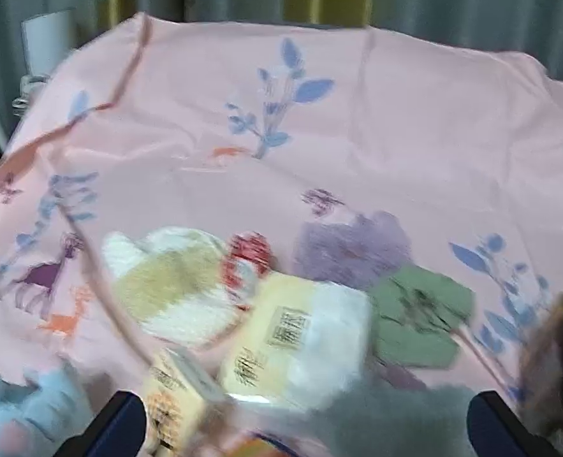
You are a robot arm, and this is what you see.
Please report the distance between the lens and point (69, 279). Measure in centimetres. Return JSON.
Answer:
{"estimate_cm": 34.8}
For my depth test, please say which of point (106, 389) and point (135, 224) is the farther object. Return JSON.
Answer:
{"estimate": "point (135, 224)"}
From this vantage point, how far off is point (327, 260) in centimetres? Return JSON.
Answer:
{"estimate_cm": 35.9}
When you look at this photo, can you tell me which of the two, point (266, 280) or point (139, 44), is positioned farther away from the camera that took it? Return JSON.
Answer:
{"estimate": "point (139, 44)"}
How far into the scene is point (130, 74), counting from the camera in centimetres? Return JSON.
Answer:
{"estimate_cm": 64.4}
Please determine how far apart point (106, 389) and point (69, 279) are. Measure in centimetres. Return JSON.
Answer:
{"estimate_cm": 12.8}
